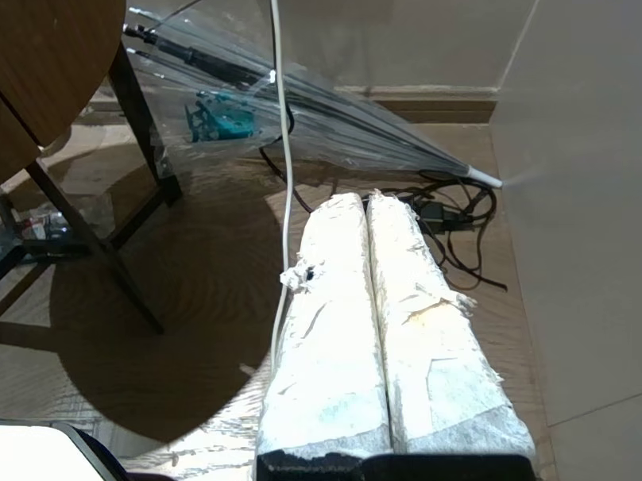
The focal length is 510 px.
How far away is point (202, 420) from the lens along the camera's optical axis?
67.4 cm

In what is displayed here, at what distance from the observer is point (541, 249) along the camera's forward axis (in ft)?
2.241

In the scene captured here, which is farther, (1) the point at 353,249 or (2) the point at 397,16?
(2) the point at 397,16

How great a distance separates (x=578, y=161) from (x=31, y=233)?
2.525ft

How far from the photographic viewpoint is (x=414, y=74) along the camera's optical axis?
0.806 metres

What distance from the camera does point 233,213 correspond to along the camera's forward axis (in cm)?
81.5

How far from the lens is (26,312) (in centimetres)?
73.4

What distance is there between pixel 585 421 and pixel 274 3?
0.627 meters

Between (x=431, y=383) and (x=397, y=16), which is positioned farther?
(x=397, y=16)

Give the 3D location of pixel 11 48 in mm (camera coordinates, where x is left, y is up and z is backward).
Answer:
(177, 110, -287)

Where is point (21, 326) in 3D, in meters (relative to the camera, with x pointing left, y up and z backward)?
(0.430, -0.124, -0.724)

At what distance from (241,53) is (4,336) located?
1.745 feet

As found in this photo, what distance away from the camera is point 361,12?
70.2 centimetres

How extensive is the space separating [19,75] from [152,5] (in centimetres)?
46.3

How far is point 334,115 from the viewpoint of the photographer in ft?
2.552

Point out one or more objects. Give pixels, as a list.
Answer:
- clear umbrella [302, 103]

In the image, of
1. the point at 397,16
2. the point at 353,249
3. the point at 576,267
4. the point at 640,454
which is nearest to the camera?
the point at 353,249

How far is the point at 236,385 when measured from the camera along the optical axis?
69.5 cm
